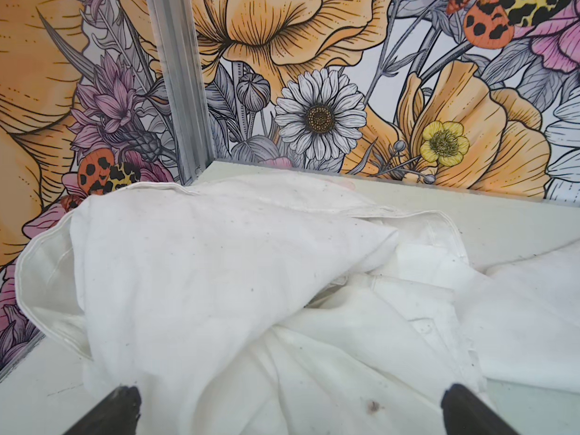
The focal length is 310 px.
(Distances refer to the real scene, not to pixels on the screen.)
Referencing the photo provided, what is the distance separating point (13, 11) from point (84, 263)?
9.36 inches

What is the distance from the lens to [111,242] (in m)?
0.143

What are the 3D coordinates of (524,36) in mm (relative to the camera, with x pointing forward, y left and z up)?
(338, -249, 179)

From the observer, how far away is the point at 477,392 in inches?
7.29

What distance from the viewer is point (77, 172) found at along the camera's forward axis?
0.324 meters

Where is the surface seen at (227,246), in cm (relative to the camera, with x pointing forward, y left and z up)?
(14.7, 2.9, -1.3)

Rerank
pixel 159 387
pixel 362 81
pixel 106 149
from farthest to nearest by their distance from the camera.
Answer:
pixel 362 81 > pixel 106 149 > pixel 159 387

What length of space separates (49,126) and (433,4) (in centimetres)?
40.4

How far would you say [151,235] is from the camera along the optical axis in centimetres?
14.6

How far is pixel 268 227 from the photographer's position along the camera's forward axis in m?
0.162

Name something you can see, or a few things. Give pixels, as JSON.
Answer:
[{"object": "white cloths", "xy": [265, 326]}]

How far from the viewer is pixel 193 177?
0.506m

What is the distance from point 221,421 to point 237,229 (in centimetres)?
7.7

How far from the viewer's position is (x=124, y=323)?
4.90 inches

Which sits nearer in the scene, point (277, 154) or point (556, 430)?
point (556, 430)

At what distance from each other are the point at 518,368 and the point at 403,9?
1.134 ft

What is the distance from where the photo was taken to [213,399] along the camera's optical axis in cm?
11.2

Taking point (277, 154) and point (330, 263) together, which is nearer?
point (330, 263)
